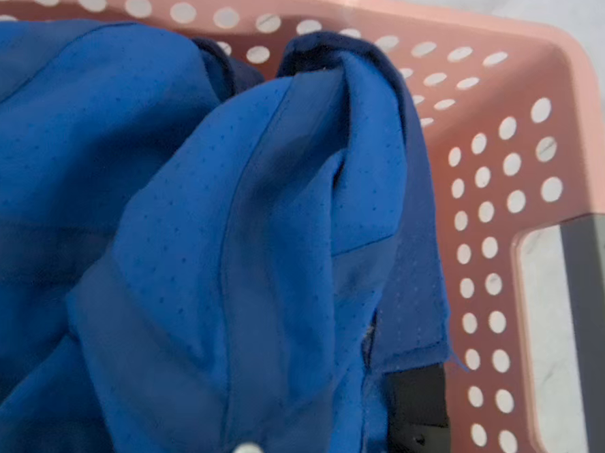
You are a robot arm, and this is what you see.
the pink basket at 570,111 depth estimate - 0.19 meters
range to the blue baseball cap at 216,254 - 0.10 meters
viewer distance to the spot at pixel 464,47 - 0.19 meters
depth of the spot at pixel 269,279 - 0.10 meters
